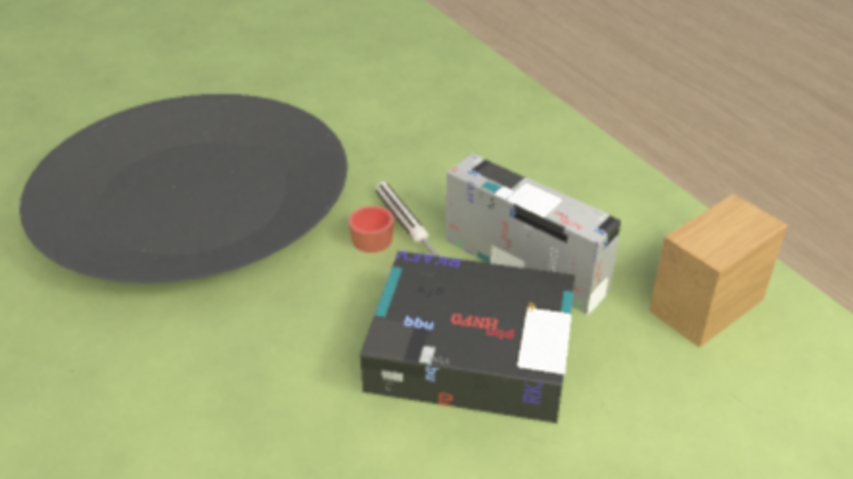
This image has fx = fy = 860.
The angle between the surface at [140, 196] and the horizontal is 0 degrees.
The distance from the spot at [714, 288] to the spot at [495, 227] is 15.8 centimetres.
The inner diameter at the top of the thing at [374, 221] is 2.8 centimetres.
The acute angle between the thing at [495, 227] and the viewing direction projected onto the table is 50 degrees.
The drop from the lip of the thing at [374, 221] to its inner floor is 1.5 centimetres.
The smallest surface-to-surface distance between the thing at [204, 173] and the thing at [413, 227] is 2.6 centimetres.
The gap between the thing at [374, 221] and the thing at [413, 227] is 0.8 centimetres.
